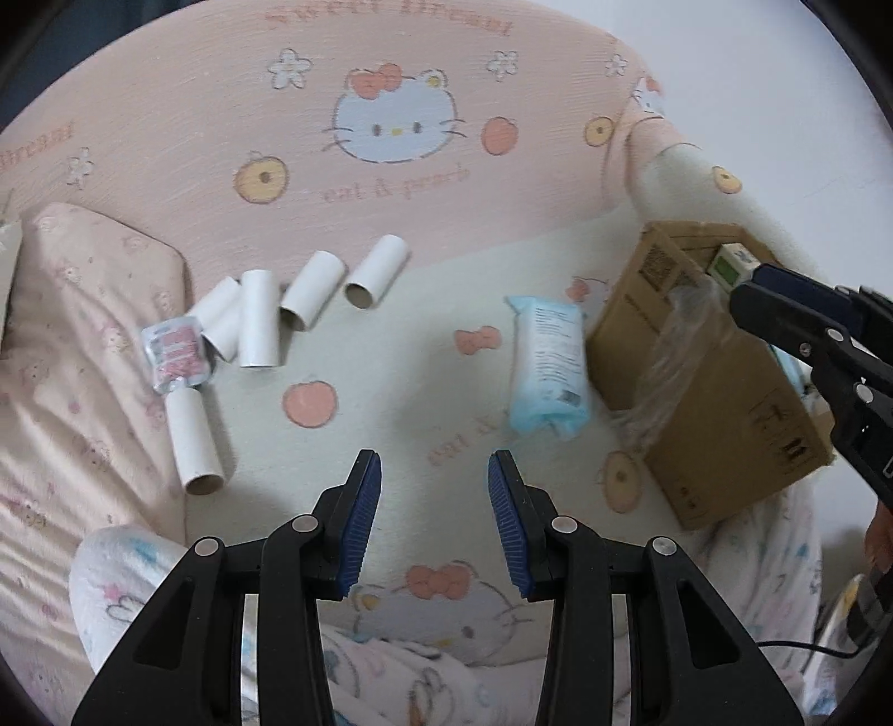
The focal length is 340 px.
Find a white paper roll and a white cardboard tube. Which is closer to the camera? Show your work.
White paper roll: at (370, 281), depth ≈ 36.7 cm
White cardboard tube: at (200, 469), depth ≈ 23.2 cm
Comparison: 23.2 < 36.7
Closer to the camera: white cardboard tube
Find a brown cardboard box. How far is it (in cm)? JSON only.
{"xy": [699, 457], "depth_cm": 24.0}
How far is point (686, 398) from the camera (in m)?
0.240
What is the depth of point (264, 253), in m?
0.376
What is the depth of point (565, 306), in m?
0.363
